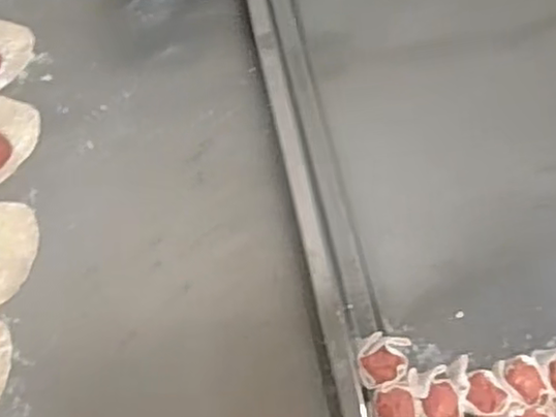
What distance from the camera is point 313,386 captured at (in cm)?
50.5

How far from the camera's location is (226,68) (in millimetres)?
598

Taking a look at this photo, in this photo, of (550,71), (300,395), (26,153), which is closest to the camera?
(300,395)

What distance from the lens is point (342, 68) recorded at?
614mm

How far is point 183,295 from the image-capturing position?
20.59 inches

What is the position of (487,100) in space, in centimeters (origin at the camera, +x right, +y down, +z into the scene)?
(18.4, -9.6, 62.0)

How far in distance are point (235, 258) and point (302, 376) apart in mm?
98

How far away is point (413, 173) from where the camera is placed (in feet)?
1.91

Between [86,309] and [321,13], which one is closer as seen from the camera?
[86,309]

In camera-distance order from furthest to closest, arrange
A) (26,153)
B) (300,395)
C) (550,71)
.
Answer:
(550,71)
(26,153)
(300,395)

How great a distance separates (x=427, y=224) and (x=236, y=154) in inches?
6.39

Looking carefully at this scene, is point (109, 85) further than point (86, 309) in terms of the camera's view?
Yes

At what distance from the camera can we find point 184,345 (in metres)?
0.51

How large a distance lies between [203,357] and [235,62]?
0.25 m

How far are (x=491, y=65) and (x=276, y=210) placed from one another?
9.76 inches

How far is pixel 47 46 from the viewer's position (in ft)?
1.96

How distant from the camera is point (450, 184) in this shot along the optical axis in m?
0.58

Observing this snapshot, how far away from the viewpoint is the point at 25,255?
1.722 feet

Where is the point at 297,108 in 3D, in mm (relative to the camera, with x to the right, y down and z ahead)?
(16, -84, 577)

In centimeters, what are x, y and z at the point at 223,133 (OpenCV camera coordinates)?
(-4.6, -6.3, 57.6)

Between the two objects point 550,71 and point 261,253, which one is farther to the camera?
point 550,71

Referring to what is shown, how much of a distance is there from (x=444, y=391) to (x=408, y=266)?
0.10 metres

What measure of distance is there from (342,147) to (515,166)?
14.6 centimetres
